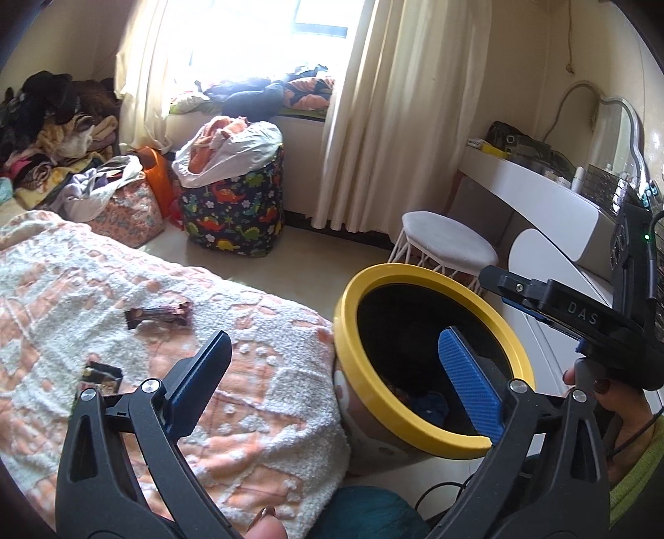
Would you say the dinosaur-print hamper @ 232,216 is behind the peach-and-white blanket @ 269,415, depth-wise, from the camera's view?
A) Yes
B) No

A) Yes

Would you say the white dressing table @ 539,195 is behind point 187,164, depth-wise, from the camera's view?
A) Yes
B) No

B) No

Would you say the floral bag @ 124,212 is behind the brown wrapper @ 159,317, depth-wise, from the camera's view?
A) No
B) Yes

B) Yes

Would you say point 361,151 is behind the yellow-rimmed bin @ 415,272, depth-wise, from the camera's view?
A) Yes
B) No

A) Yes

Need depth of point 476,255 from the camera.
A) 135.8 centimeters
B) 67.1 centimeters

B) 67.1 centimeters

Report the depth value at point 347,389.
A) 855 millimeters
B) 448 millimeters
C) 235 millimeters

C) 235 millimeters

